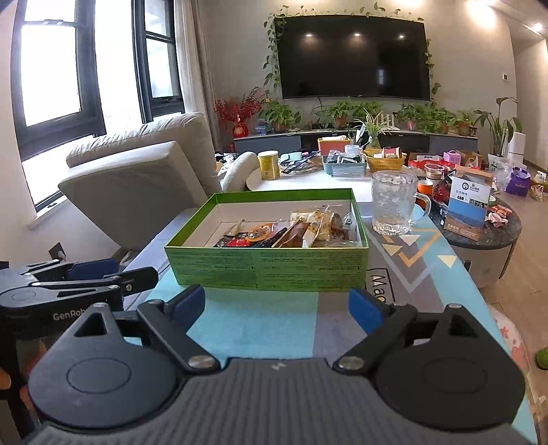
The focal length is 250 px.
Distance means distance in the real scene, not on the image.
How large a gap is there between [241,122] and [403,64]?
1.799 metres

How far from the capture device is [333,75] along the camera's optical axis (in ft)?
7.057

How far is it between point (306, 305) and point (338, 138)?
1.179 m

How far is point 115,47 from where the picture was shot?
1.223 meters

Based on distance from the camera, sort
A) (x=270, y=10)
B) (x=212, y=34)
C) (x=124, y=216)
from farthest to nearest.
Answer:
(x=212, y=34), (x=270, y=10), (x=124, y=216)

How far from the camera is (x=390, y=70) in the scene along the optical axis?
2008 millimetres

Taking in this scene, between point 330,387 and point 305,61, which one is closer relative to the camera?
point 330,387

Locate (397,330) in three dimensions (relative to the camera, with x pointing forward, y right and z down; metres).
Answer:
(0.070, 0.038, 0.032)

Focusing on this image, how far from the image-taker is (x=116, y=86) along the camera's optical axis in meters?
1.353

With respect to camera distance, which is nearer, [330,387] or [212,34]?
[330,387]

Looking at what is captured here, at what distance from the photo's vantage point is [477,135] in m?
2.059

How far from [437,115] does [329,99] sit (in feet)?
3.804

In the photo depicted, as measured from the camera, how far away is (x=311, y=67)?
2.140 metres

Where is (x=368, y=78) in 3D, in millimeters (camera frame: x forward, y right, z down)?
(2102, 908, -1491)

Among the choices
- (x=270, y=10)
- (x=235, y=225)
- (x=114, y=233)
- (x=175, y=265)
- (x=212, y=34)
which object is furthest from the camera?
(x=212, y=34)

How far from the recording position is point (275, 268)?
31.4 cm

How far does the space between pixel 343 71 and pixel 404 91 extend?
66.8 centimetres

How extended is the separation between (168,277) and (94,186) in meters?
0.553

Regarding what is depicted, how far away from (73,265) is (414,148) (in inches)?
107.46

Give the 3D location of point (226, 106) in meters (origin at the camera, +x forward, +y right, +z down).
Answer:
(2.366, -0.513, -1.238)

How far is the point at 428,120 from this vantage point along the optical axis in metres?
2.113

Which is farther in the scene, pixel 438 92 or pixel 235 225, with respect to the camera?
pixel 438 92

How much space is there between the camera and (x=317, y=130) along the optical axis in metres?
2.354
